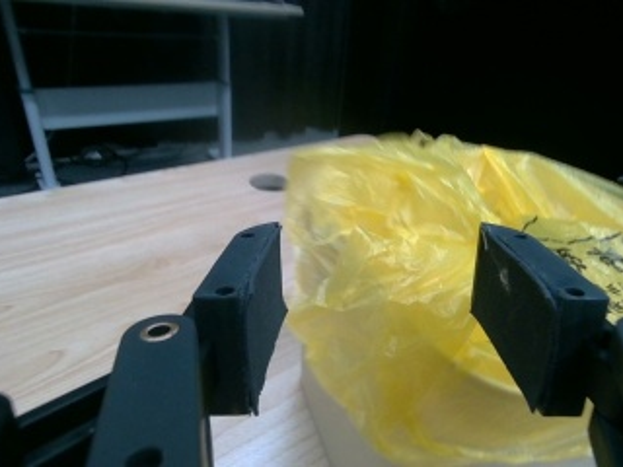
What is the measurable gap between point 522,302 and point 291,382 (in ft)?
0.713

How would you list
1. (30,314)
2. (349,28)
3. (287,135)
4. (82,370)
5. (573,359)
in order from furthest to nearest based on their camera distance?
(287,135), (349,28), (30,314), (82,370), (573,359)

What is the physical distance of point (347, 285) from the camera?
0.153 meters

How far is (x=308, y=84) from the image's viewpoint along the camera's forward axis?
241.6 centimetres

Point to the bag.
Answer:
[431, 253]

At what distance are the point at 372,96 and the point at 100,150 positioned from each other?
1.301 m

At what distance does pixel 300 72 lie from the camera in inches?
92.15

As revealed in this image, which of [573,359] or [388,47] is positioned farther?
[388,47]

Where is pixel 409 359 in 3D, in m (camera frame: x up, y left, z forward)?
(-0.040, -0.031, 0.132)

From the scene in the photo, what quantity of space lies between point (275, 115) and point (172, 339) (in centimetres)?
241.3

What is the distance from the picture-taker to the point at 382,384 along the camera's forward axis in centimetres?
14.5

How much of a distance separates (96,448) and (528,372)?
0.070 m

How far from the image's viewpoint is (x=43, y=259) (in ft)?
1.167

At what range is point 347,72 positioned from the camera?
1429mm

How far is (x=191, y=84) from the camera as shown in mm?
1860

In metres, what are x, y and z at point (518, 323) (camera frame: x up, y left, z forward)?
(-0.018, -0.041, 0.080)

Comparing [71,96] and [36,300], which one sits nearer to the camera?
[36,300]

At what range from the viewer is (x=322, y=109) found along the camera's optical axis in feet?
8.418
